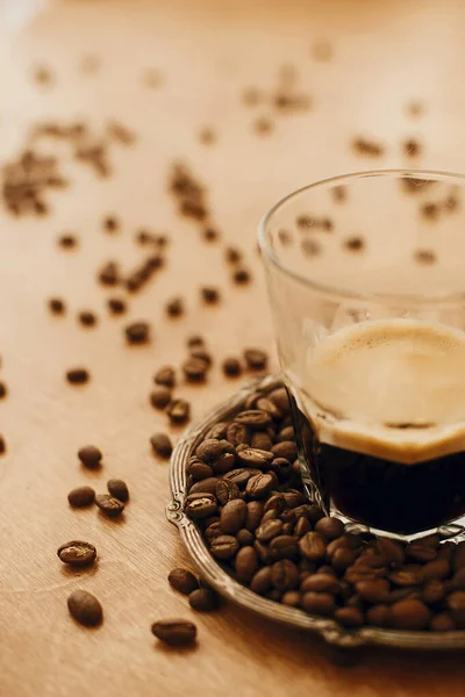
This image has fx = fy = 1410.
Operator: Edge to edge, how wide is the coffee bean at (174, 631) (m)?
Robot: Approx. 0.007 metres
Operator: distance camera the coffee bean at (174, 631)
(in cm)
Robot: Approx. 36.3 centimetres
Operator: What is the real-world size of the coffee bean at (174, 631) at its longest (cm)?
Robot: Approx. 1.1 centimetres
